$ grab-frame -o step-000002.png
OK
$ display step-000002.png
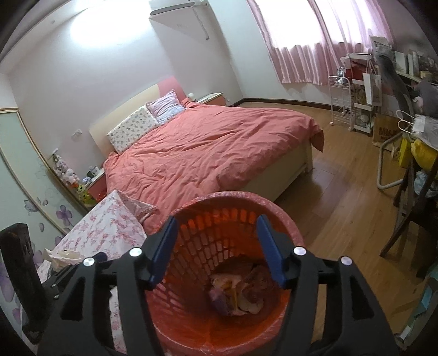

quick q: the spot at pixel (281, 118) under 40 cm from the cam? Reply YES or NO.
NO
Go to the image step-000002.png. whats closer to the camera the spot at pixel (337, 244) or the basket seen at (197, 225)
The basket seen at (197, 225)
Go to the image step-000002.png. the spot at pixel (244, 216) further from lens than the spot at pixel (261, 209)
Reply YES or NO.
YES
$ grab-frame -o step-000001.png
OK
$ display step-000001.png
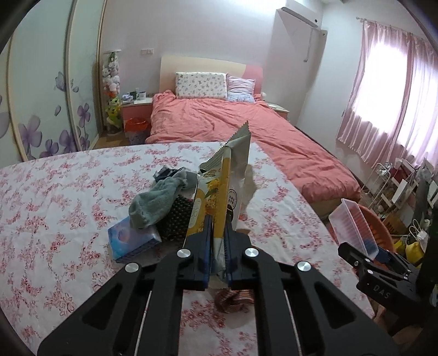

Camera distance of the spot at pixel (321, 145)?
256.7 cm
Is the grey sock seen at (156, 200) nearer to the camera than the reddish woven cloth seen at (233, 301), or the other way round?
The reddish woven cloth
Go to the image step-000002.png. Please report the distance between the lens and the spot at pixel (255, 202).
26.0 cm
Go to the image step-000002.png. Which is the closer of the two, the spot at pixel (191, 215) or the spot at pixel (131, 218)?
The spot at pixel (191, 215)
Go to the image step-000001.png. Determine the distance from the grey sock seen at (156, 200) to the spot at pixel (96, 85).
234.1 cm
